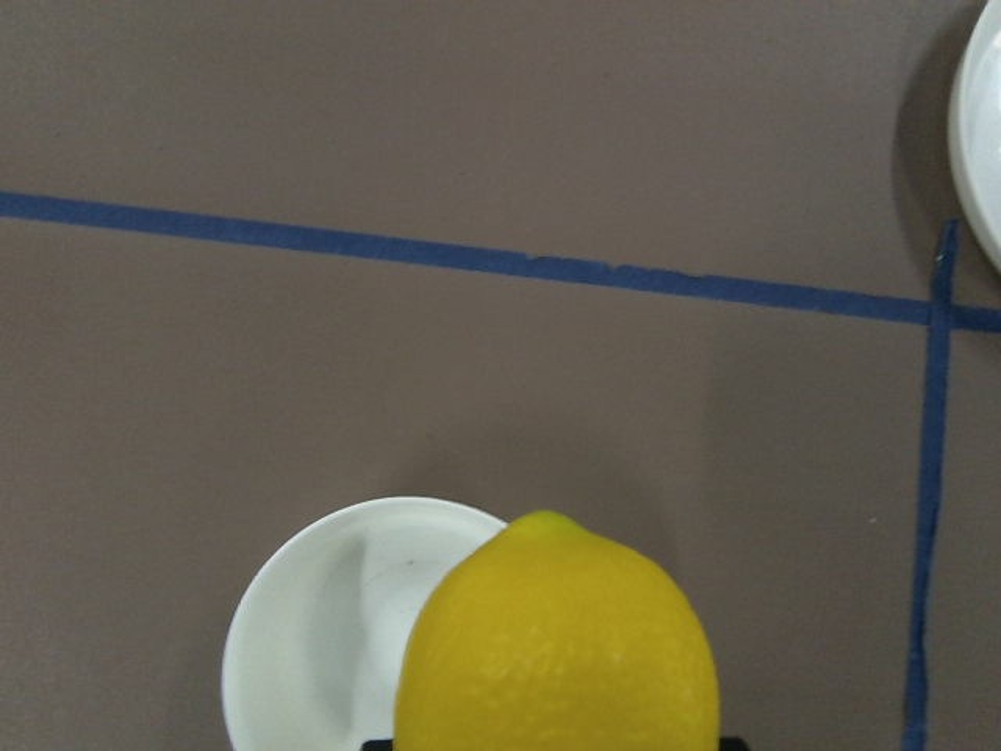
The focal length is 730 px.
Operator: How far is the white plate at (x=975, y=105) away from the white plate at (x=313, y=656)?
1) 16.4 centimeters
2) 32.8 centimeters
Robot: 2
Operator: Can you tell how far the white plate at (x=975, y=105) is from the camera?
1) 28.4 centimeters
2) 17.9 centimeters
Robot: 1
